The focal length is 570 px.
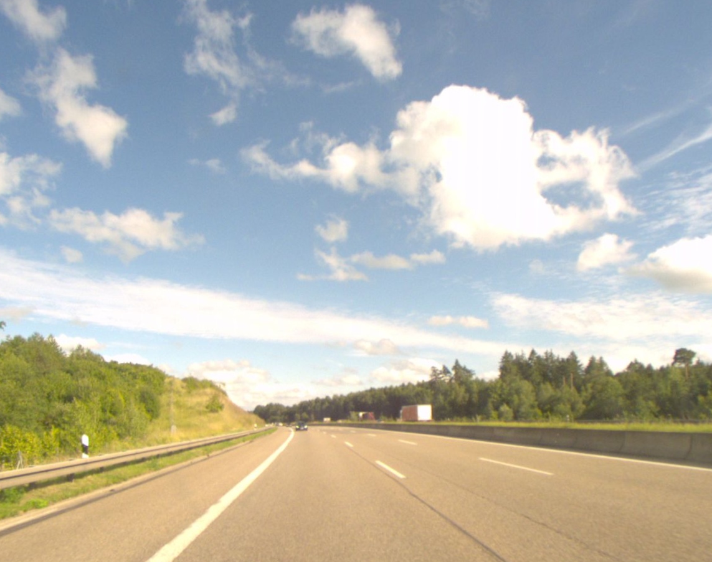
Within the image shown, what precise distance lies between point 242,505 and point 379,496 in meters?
2.86

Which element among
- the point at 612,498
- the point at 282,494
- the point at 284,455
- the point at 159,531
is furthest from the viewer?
the point at 284,455

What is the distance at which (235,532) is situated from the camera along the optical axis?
306 inches

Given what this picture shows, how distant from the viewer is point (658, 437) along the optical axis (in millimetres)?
17823

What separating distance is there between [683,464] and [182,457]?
17797 mm

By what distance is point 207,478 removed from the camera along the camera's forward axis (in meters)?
15.3

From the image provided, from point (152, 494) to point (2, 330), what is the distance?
3995cm

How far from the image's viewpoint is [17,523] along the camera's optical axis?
8606 mm

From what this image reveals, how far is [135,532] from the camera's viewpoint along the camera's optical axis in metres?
7.82

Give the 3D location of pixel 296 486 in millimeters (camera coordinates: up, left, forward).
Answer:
(-5041, 1504, 13277)

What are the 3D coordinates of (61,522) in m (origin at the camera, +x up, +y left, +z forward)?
(-4.11, 5.14, 8.85)

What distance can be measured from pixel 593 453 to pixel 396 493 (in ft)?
41.0

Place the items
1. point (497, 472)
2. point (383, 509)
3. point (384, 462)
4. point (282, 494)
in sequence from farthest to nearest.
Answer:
point (384, 462) > point (497, 472) > point (282, 494) > point (383, 509)

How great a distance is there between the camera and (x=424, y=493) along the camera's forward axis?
11487mm

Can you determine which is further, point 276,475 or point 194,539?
point 276,475

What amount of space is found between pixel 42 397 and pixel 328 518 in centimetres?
6927

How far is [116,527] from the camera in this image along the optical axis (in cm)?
828

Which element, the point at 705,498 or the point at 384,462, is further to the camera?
the point at 384,462

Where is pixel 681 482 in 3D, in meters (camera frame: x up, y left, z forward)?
(-4.44, -7.19, 12.39)

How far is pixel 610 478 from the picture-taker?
13.2 metres

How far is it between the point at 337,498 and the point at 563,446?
628 inches

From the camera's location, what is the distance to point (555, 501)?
10076mm
